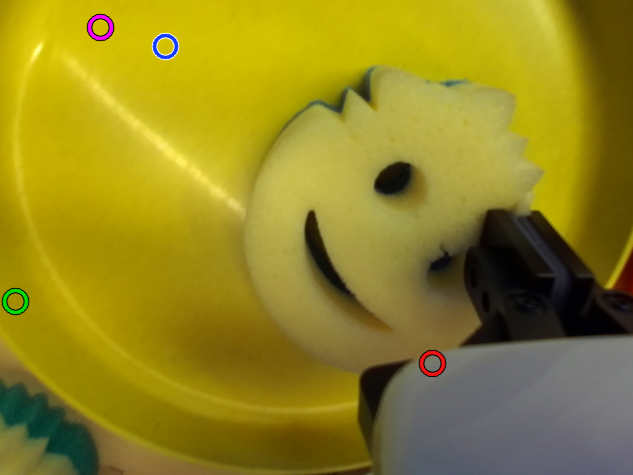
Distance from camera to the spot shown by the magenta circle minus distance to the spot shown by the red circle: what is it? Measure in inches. 3.3 inches
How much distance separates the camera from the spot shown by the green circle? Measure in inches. 7.1 inches
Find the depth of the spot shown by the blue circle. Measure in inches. 6.5 inches
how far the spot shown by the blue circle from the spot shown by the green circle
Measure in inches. 4.4 inches
